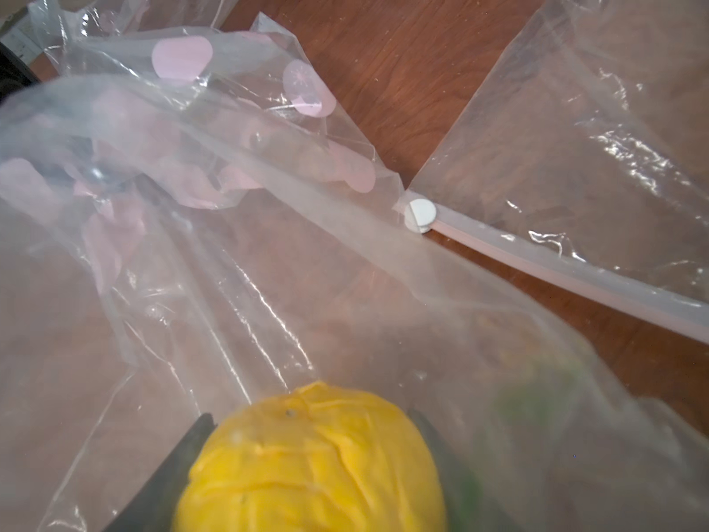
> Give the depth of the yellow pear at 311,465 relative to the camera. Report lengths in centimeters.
6.0 centimeters, roughly.
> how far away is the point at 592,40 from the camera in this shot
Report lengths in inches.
7.0 inches or so.
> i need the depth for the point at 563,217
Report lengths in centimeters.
The point at 563,217 sits about 15.4 centimeters away.
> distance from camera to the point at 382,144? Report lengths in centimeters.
Approximately 18.4 centimeters.
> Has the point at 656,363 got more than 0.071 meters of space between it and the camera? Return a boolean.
True
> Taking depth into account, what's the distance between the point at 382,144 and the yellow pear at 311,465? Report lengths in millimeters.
Just about 165 millimeters.
